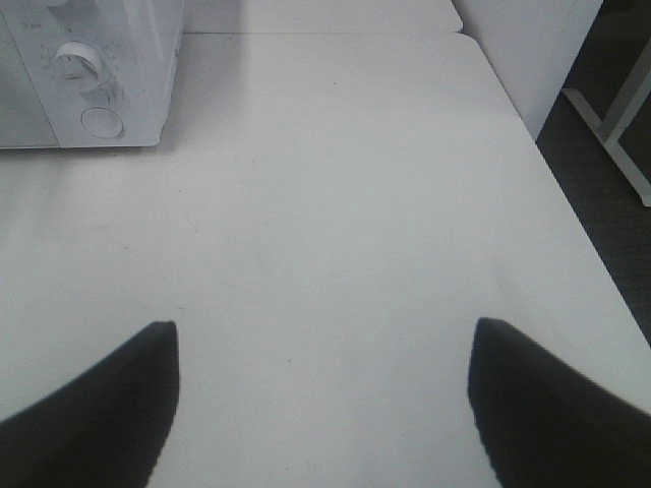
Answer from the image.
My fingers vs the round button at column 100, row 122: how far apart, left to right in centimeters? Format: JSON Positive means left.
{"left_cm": 20}
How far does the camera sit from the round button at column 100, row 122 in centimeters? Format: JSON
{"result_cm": 47}
